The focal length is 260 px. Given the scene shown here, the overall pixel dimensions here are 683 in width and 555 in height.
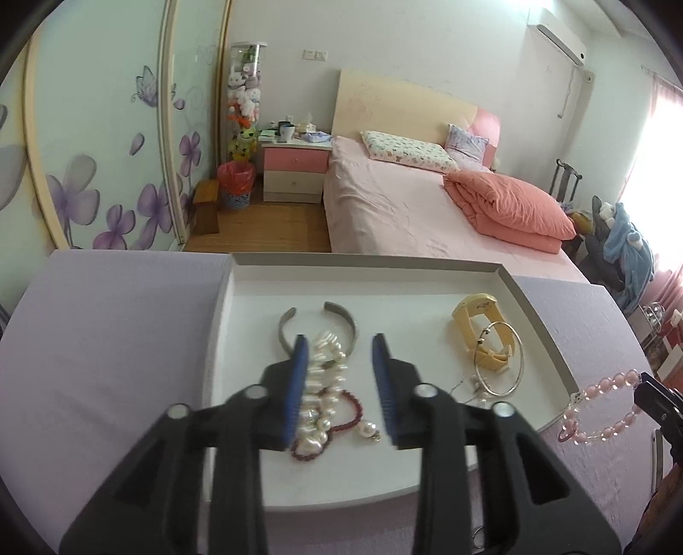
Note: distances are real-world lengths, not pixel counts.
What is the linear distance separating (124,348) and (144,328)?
29mm

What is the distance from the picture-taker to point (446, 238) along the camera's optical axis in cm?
99.6

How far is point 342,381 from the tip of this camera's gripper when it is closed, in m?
0.075

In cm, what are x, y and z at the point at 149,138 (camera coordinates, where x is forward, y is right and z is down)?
(80.4, -84.5, -62.1)

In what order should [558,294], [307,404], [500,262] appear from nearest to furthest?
[307,404]
[558,294]
[500,262]

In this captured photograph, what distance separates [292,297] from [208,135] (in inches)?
72.84

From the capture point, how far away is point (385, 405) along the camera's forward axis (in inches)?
3.24

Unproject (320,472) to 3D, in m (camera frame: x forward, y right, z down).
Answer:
(0.137, -0.013, 0.127)

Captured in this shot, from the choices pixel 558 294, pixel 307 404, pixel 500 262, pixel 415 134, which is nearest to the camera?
pixel 307 404

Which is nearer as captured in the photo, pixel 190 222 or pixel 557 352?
pixel 557 352

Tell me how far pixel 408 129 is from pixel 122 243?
202.3 cm

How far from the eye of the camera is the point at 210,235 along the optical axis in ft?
4.762

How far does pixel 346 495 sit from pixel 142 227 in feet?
4.053

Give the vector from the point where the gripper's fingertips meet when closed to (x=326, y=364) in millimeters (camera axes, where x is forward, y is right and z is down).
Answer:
(55, -10, 28)

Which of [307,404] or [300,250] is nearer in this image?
[307,404]

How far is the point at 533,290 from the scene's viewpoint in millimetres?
333

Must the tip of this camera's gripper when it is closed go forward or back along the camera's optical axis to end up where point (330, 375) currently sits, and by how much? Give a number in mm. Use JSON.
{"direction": "forward", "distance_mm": 50}

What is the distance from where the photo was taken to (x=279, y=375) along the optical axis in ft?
0.280

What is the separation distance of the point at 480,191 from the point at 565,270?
67.8 cm

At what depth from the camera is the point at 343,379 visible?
19.3 cm

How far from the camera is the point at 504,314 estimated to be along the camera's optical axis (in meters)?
0.278

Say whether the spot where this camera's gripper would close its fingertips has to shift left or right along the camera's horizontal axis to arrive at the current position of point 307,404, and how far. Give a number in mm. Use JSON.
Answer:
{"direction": "left", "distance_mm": 22}

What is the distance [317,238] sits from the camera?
5.172 feet

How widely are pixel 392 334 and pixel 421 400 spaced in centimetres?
16.1

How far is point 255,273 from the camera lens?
24.2 cm

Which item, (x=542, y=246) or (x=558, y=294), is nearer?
(x=558, y=294)

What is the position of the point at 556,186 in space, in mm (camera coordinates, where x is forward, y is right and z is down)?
(1803, 2124, -906)
